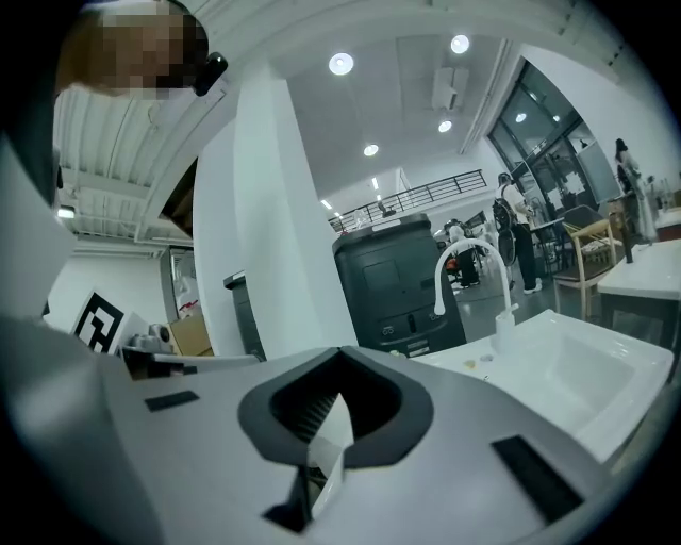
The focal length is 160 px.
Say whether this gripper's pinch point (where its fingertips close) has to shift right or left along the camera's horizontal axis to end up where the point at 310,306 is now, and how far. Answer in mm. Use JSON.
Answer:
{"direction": "left", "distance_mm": 66}

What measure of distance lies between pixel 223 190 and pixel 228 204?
16.1cm

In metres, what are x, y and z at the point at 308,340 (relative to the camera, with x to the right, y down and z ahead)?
(-0.081, 0.171, 0.364)

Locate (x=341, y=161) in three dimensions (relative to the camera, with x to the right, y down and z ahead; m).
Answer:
(-0.022, -3.791, 5.031)

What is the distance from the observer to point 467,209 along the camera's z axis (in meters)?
4.484

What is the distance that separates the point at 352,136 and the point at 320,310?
5.722 metres

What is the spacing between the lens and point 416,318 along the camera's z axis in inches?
26.67

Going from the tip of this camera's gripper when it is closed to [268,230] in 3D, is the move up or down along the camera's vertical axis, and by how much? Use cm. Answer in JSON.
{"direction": "up", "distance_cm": 15.7}

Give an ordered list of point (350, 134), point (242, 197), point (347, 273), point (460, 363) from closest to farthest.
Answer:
1. point (460, 363)
2. point (242, 197)
3. point (347, 273)
4. point (350, 134)

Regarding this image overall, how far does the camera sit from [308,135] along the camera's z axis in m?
3.953

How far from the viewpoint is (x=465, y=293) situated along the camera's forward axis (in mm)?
2573

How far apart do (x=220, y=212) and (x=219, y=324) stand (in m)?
0.920

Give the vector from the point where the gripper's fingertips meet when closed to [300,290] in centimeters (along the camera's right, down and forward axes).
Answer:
(-9.0, -0.3, 26.5)

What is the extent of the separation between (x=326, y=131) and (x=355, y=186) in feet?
7.873

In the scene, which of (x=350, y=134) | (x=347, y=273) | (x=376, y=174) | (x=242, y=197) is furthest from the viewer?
(x=376, y=174)

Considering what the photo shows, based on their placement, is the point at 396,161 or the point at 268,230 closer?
the point at 268,230

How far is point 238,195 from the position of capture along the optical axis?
1.481ft

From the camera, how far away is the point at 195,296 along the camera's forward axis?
1426mm

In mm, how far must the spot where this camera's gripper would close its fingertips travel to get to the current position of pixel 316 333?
277

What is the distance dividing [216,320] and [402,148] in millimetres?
6716

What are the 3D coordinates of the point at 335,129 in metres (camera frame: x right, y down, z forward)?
(-0.177, -4.154, 3.885)

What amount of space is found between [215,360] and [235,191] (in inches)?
22.18

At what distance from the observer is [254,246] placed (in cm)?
41.9

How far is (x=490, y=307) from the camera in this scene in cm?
182.6

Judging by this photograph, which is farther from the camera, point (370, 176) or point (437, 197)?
point (370, 176)

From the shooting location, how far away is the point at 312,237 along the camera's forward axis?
0.473m

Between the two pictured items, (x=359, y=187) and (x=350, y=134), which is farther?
(x=359, y=187)
